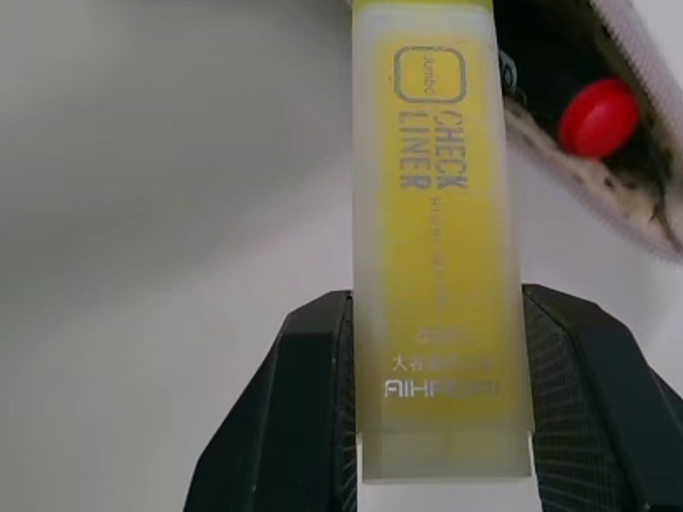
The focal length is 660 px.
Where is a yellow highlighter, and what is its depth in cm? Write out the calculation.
Pixel: (436, 185)
Endpoints: (354, 175), (505, 172)
Size in pixels = sqrt((505 - 354)**2 + (175 - 172)**2) = 151 px
Physical size ~ 2.3 cm
Distance from the camera = focal length * physical size / size in pixels = 660 * 2.3 / 151 = 10.1 cm
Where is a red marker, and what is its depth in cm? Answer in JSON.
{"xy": [599, 117], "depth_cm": 13.8}
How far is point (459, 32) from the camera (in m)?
0.106
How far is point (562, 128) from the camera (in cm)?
14.1
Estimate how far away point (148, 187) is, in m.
0.184
